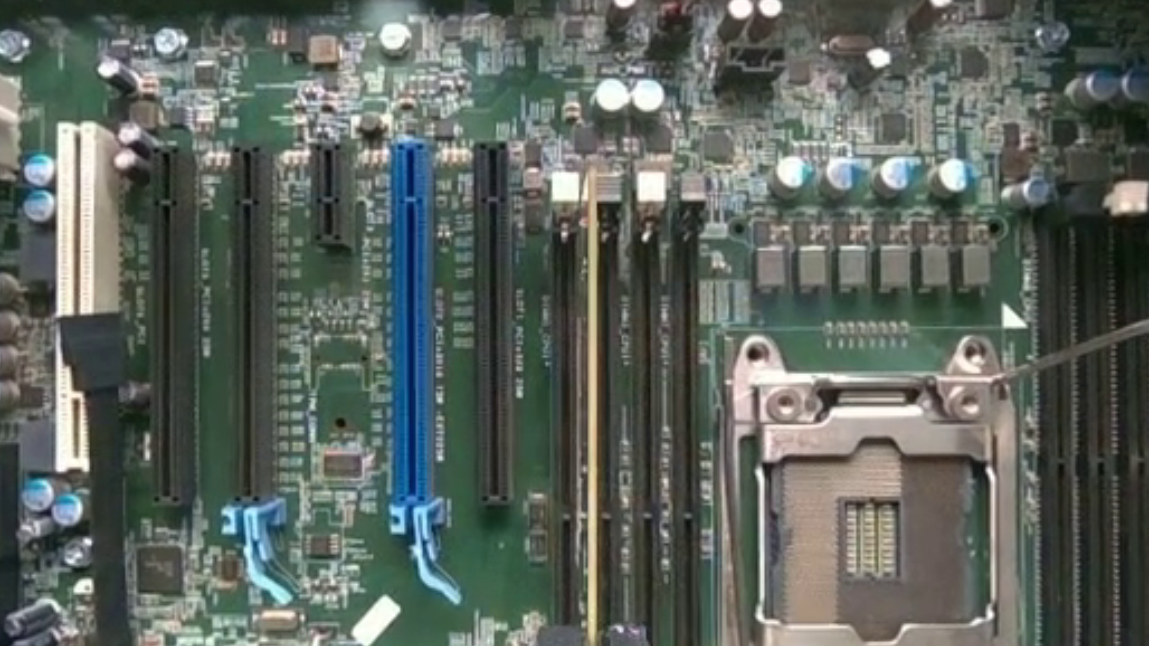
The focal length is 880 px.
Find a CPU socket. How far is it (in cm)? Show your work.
Position in the image: (868, 486)
Edges: (718, 537), (1015, 537)
Size in the image = 1015 - 718 = 297 px
Actual size ~ 7.7 cm
Distance = focal length * actual size / size in the image = 880 * 7.7 / 297 = 22.8 cm
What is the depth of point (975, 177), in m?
0.23
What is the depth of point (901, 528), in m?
0.22
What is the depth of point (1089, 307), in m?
0.22
